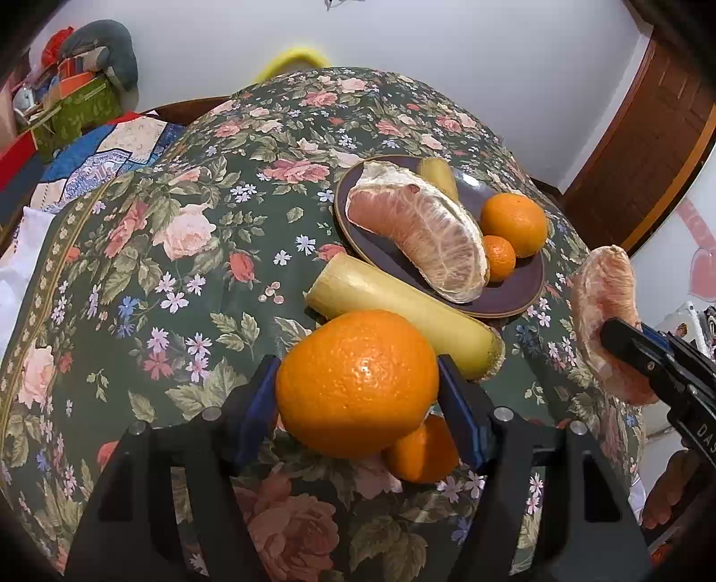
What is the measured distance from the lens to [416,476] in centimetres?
9.7

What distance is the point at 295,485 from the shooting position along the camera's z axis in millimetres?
96

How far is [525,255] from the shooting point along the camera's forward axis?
0.204 meters

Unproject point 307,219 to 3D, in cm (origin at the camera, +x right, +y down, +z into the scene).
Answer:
(-3.7, -5.1, 19.2)

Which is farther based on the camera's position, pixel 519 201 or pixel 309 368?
pixel 519 201

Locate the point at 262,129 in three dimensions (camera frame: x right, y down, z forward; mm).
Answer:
(-140, -232, 333)

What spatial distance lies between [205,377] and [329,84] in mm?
529

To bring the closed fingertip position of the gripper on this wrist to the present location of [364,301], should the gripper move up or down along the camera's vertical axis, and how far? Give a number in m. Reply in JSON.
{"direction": "up", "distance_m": 0.029}

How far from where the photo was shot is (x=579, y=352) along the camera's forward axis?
17.9 cm

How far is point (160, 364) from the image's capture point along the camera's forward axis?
10.5 cm

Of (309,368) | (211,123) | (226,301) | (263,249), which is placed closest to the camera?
(309,368)

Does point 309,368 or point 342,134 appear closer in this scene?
point 309,368

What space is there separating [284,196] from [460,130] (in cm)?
42.9

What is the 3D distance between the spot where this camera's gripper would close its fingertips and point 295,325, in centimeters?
4.1

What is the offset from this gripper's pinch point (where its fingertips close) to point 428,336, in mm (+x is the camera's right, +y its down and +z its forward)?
(35, -11, 4)

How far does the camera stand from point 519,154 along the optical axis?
153.6 centimetres

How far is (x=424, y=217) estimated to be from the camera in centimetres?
16.8

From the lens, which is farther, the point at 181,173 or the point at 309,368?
the point at 181,173

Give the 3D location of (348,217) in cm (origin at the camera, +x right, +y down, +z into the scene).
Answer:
(-0.7, -5.2, 19.5)

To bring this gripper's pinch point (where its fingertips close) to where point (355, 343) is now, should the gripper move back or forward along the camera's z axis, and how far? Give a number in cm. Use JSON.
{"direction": "back", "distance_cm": 4.3}

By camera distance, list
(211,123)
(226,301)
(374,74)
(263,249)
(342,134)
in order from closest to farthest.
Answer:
1. (226,301)
2. (263,249)
3. (342,134)
4. (211,123)
5. (374,74)

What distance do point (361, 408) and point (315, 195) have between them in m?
0.180

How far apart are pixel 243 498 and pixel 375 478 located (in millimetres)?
61

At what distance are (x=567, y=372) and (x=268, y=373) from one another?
0.214m

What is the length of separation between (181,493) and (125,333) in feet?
0.279

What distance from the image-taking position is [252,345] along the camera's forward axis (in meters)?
0.132

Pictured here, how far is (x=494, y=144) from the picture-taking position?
0.471 m
